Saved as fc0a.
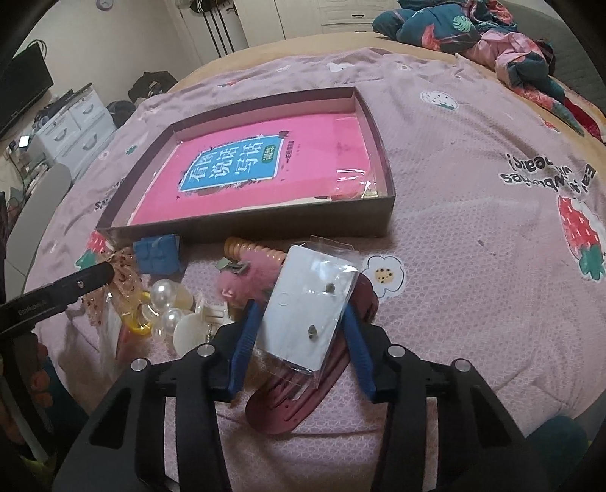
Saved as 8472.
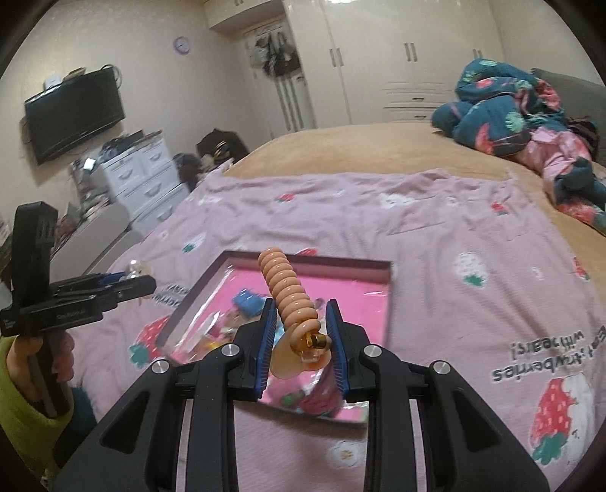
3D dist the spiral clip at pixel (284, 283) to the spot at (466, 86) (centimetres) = 137.9
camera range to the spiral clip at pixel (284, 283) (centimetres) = 12.4
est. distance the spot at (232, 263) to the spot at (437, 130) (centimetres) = 139.8
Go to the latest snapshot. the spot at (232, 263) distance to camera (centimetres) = 43.7
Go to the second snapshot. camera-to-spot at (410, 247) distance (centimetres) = 36.4
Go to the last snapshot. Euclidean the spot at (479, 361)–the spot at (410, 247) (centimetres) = 22.3
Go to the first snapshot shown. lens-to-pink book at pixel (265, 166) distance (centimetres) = 23.4
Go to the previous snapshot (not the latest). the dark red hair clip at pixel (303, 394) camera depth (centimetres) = 11.1
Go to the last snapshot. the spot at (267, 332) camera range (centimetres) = 9.3
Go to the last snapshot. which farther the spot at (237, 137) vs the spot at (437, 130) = spot at (237, 137)
